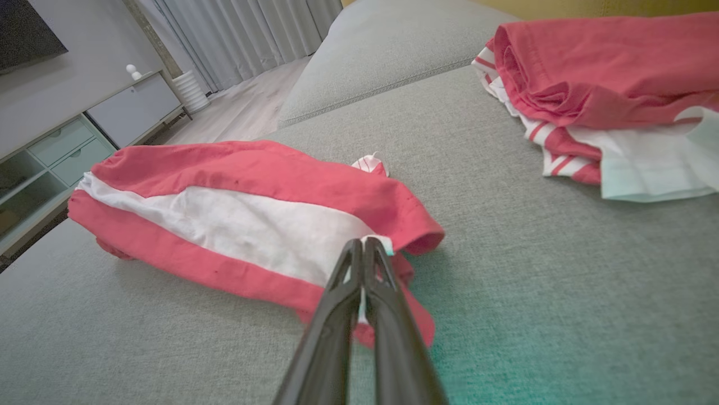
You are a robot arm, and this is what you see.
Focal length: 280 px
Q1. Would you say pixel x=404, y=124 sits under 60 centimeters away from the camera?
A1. yes

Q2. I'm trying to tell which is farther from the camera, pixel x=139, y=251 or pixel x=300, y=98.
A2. pixel x=300, y=98

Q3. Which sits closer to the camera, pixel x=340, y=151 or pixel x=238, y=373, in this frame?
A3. pixel x=238, y=373

